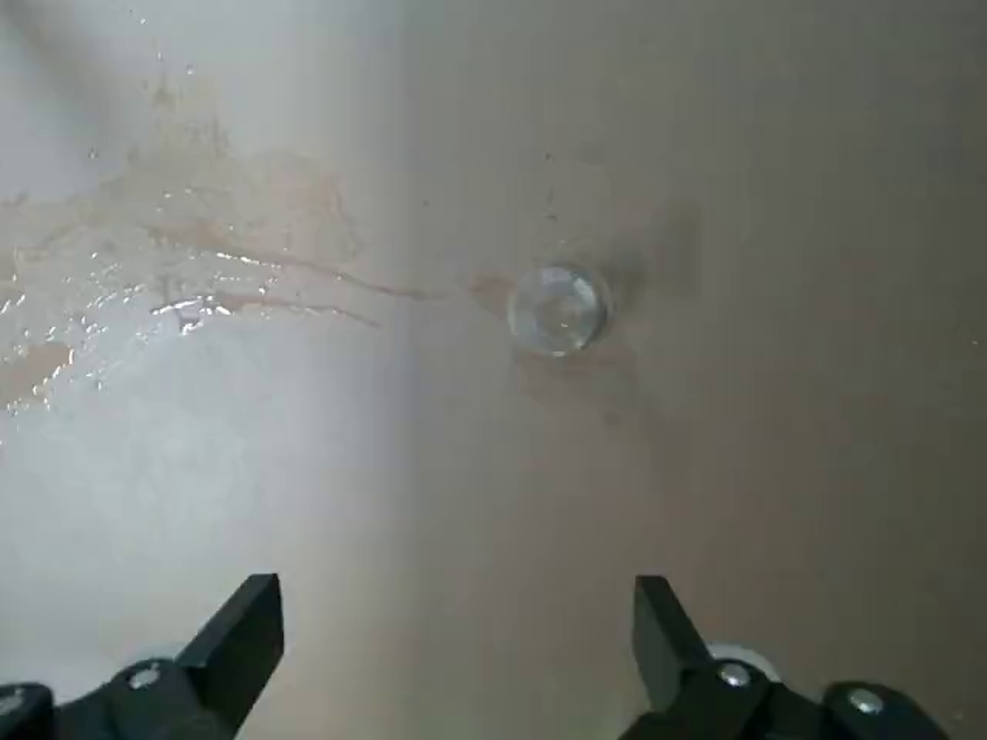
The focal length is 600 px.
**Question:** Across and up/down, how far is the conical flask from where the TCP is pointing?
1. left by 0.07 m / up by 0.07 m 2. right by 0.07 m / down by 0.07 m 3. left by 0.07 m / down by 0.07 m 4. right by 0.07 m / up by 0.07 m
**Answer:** 4

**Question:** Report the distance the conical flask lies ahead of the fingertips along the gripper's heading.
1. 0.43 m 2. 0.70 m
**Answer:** 1

